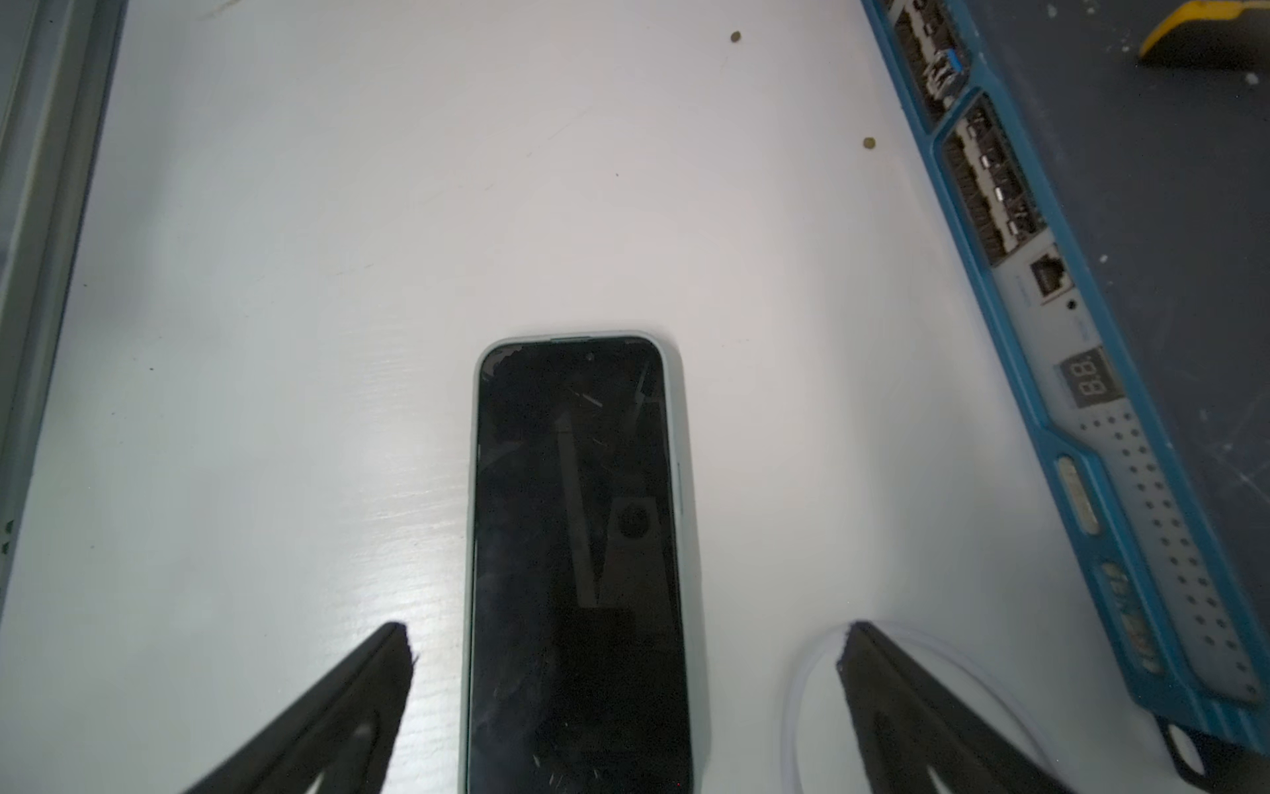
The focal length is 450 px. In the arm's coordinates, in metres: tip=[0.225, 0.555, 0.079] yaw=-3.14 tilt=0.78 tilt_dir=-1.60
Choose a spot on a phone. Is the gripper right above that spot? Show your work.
Phone: pixel (577, 515)
Going straight down, the gripper lands at: (620, 610)
Error right in the image: about -0.015 m
Error up in the image: about 0.028 m
Image right, in the arm's axes = (cos(yaw), sin(yaw)) = (cos(-3.14), sin(-3.14)) = (-1.000, -0.002)
Image up, in the arm's axes = (-sin(yaw), cos(yaw)) = (0.002, -1.000)
Move = error right * image right + error up * image up = -0.015 * (-1.000, -0.002) + 0.028 * (0.002, -1.000) = (0.015, -0.028) m
Target = tip + move = (0.225, 0.555) + (0.015, -0.028) = (0.240, 0.527) m
Distance to move = sqrt(0.015^2 + (-0.028)^2) = 0.032 m
Lined up (within 0.02 m)? 0.032 >= 0.02, so no
